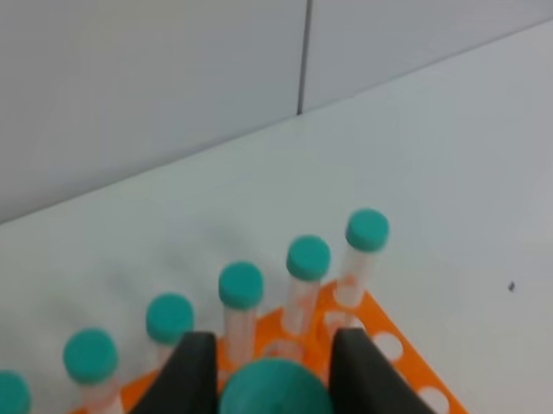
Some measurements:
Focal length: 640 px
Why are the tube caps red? The tube caps are teal green, not red.
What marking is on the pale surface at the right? A small dark spot.
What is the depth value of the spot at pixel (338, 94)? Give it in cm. 55.6 centimetres
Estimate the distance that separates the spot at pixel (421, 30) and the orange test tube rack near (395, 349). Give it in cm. 32.1 centimetres
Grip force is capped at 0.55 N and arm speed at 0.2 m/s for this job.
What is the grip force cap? 0.55 N
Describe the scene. An orange rack holding clear tubes with teal caps sits on a pale surface, with a white panelled backdrop behind it. Dark gripper fingers reach in from the bottom of the view, around a teal cap close to the camera.
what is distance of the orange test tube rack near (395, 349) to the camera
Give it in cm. 34.3 centimetres
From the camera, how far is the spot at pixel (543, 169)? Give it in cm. 51.2 centimetres
